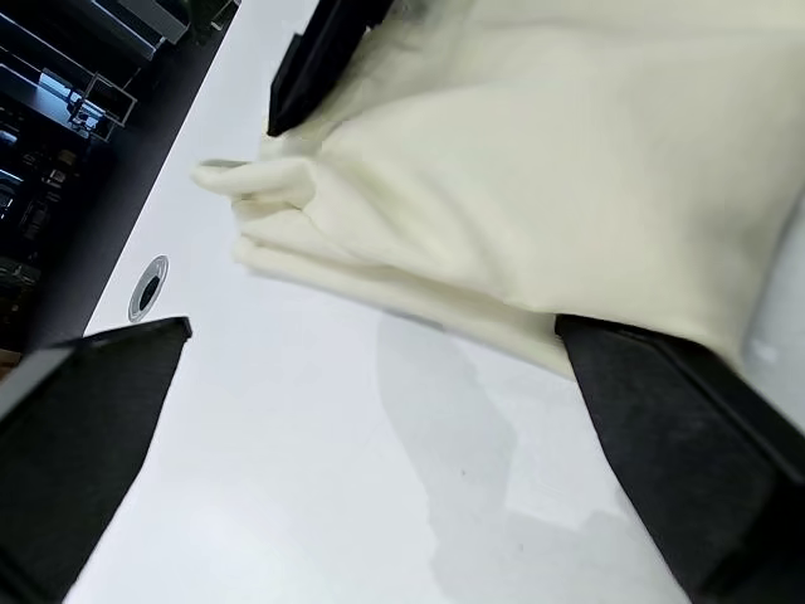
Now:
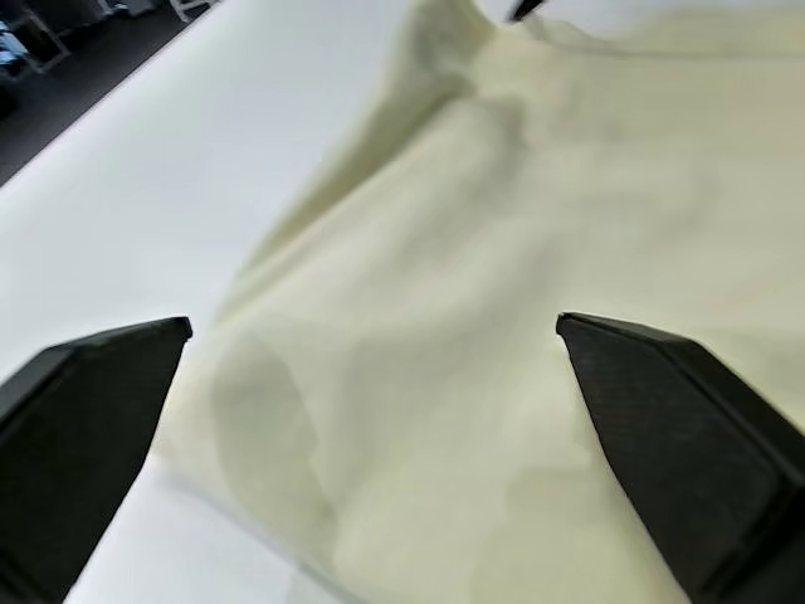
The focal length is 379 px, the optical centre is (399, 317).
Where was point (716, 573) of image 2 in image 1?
on the gripper
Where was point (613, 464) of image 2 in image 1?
on the gripper
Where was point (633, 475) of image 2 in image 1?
on the gripper
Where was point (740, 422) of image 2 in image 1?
on the gripper
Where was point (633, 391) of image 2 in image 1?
on the gripper
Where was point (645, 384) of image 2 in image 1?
on the gripper
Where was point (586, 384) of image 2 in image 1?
on the gripper
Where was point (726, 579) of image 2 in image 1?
on the gripper
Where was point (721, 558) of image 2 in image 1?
on the gripper
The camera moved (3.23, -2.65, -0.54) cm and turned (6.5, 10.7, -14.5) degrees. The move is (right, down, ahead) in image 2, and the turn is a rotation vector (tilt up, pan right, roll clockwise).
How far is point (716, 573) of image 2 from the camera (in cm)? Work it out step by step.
Match in image 1: it moves with the camera, so can't triangulate
Estimated depth ~ 5.6 cm
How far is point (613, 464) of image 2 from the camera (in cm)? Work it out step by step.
Match in image 1: it moves with the camera, so can't triangulate
Estimated depth ~ 7.9 cm
